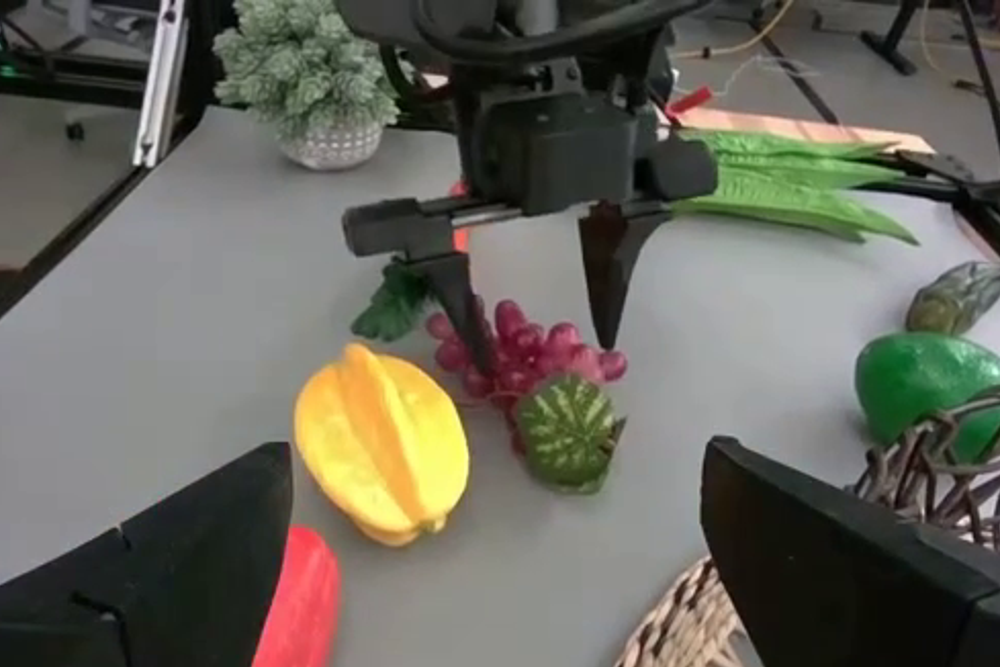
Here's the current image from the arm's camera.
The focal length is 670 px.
1. 10 centimetres forward along the gripper axis — would that still leave it short of the small green striped fruit?
yes
2. The gripper needs to line up with the small green striped fruit; what side-to-side move does that take in cm?
4.8 centimetres to the right
